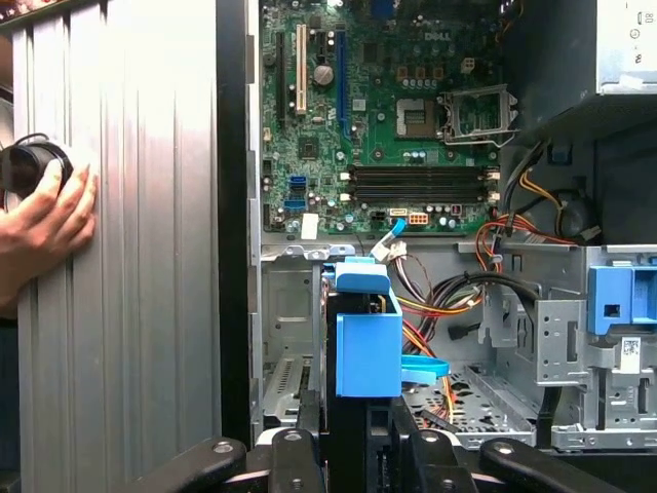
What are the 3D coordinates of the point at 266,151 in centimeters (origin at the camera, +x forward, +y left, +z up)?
(41.5, 6.4, 10.3)

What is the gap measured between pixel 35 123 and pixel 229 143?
1.029 ft

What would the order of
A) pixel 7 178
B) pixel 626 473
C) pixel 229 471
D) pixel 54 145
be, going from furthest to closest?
pixel 54 145, pixel 7 178, pixel 626 473, pixel 229 471

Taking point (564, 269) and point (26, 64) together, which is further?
point (26, 64)

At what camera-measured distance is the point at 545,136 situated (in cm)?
38.7

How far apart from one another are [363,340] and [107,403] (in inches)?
17.22

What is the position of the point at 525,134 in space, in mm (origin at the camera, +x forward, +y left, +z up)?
(383, -187, 112)

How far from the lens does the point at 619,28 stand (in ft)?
0.90

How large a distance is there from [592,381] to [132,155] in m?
0.47

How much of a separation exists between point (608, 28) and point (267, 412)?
35.6 cm

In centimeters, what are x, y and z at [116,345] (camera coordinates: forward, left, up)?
(44.3, 23.3, -10.3)

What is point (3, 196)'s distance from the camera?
38.3 centimetres

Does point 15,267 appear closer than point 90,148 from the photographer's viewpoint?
Yes

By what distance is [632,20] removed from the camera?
27.5cm

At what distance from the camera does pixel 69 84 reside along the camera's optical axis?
434mm

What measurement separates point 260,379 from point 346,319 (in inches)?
6.90

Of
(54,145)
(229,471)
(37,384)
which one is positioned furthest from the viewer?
(37,384)

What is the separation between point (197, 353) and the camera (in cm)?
44.4

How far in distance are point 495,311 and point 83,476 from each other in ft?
1.56

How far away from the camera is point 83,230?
424 millimetres

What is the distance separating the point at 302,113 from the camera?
1.354 feet

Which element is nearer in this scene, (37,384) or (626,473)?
(626,473)

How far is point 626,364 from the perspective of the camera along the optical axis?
0.912 ft
